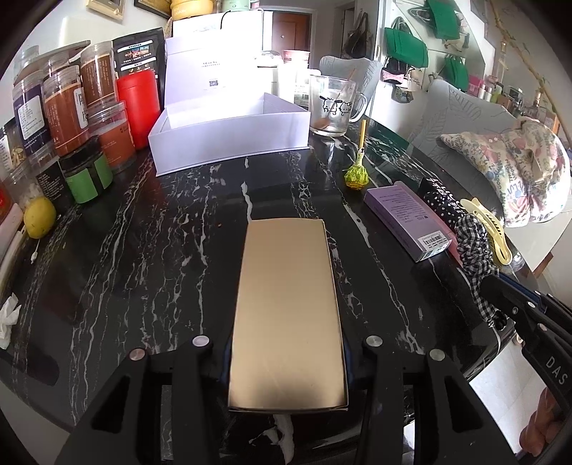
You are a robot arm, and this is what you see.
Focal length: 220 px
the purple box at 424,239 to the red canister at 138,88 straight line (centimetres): 46
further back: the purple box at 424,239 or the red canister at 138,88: red canister
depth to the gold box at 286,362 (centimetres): 7
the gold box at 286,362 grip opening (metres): 0.04
